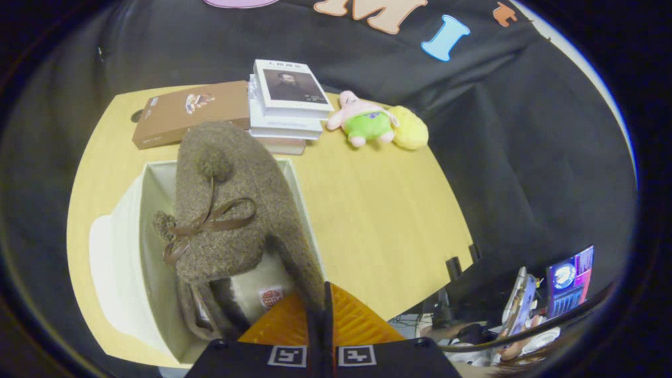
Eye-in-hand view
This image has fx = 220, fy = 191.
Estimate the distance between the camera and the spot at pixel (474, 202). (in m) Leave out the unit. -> 1.087
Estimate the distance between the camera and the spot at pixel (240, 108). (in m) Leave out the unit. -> 0.426
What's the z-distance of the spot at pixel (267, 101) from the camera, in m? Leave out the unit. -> 0.428
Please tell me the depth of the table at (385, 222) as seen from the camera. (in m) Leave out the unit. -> 0.527
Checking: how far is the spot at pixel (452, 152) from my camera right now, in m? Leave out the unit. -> 1.148
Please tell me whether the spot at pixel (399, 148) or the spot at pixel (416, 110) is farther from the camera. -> spot at pixel (416, 110)
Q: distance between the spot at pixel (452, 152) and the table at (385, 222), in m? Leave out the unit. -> 0.913
